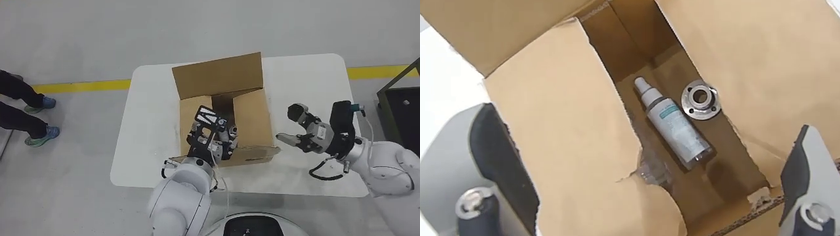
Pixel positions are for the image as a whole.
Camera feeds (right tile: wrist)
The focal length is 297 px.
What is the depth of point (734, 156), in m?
0.372
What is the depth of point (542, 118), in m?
0.273
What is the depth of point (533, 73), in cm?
28.4
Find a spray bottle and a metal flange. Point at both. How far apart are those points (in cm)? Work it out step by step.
Spray bottle: pixel (670, 122), depth ~ 36.8 cm
Metal flange: pixel (700, 97), depth ~ 39.2 cm
Gap across the image ~ 5.2 cm
Depth gap = 39.2 - 36.8 = 2.4 cm
Total distance = sqrt(gap across the image**2 + depth gap**2) = sqrt(5.2**2 + 2.4**2) = 5.7 cm
